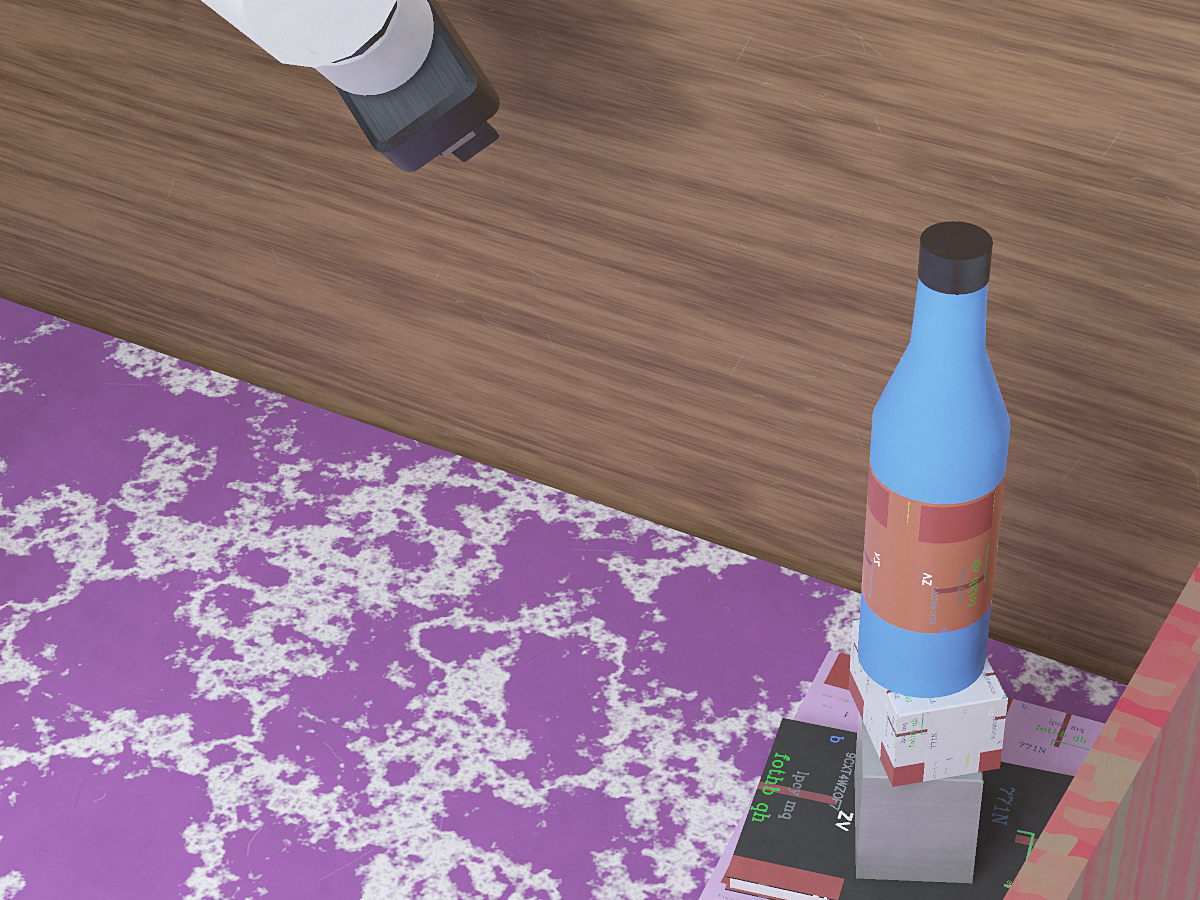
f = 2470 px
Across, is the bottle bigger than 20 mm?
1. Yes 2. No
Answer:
1
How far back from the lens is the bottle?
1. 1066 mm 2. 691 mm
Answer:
1
